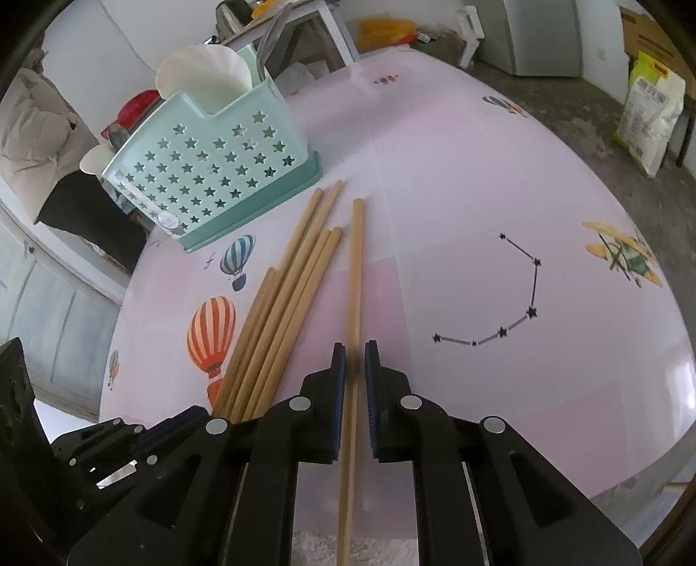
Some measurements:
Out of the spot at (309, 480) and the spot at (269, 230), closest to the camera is the spot at (309, 480).
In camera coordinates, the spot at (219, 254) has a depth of twenty-two centimetres.
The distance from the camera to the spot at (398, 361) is eleven centimetres.
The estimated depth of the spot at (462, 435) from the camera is seven centimetres.
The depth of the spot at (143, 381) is eighteen centimetres.
